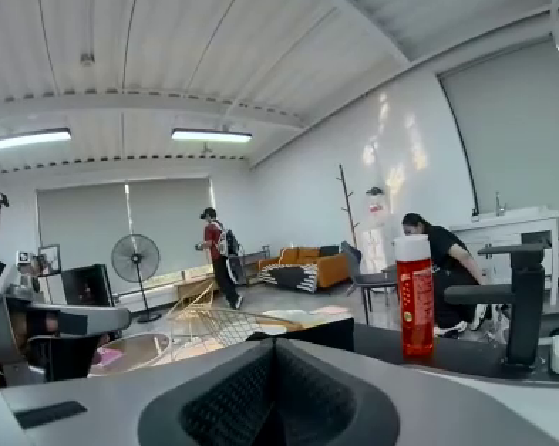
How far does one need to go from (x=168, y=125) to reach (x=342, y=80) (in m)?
2.603

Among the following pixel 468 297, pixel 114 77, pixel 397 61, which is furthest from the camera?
pixel 397 61

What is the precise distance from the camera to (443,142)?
2.100 m

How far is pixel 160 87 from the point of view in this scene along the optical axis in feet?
6.807

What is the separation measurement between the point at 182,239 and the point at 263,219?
184.7 centimetres

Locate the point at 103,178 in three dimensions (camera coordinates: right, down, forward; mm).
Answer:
(-3264, -877, 3301)

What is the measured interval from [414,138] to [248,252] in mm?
3850

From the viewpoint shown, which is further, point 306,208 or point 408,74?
point 306,208

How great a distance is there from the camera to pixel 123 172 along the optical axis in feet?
11.608

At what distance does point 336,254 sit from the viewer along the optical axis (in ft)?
10.642

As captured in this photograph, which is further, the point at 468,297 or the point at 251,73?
the point at 251,73

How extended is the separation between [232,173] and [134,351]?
4296 mm

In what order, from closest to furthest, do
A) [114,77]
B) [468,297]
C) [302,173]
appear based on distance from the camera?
[468,297], [114,77], [302,173]

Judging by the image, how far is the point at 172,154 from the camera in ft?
12.883

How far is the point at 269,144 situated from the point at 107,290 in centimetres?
382.9

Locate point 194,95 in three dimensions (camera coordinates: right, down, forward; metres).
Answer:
(-1.067, -1.621, 2.412)

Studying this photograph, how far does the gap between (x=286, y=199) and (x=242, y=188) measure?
49.97 inches

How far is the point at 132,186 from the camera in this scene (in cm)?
370.7

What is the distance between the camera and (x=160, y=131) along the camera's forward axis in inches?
118.35

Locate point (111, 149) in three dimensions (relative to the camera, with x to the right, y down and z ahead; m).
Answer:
(-2.837, -1.285, 3.023)

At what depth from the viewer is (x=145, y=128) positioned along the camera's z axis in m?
2.808

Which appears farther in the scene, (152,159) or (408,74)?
(152,159)

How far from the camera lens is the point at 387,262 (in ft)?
8.242
